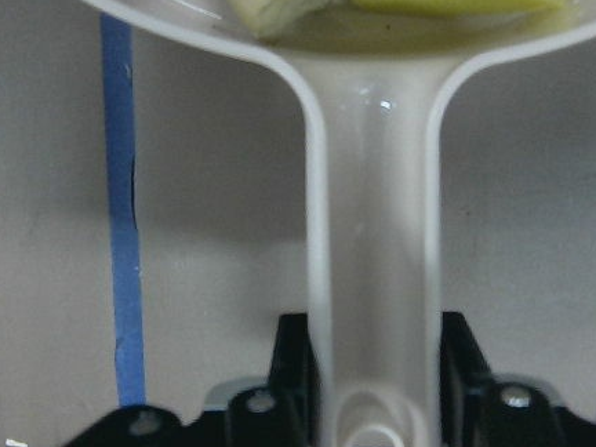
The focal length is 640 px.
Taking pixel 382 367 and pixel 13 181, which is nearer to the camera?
pixel 382 367

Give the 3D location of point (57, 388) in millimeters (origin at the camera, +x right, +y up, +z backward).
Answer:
(-86, -59, -233)

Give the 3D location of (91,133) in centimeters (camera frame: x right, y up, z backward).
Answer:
(-7.1, 3.1, -22.3)

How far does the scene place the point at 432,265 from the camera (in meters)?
0.141

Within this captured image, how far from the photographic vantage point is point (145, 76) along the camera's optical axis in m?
0.222

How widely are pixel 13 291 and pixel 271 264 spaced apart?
9.1 cm

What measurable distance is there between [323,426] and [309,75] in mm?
79

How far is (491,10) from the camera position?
167 millimetres

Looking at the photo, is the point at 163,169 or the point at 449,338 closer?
the point at 449,338

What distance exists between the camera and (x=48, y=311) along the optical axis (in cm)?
23.0

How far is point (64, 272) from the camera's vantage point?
228 mm

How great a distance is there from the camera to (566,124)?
23.3 centimetres

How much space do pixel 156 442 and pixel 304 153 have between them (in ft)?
0.469

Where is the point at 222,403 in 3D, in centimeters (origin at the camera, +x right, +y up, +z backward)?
(-1.3, -3.1, -11.1)

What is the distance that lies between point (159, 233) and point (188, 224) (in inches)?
0.42

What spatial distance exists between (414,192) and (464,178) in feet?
0.314

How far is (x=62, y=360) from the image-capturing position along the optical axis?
232 millimetres

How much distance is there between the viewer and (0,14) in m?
0.217

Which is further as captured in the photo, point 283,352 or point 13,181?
point 13,181

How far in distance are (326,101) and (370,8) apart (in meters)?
0.045

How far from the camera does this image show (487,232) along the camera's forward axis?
0.772ft
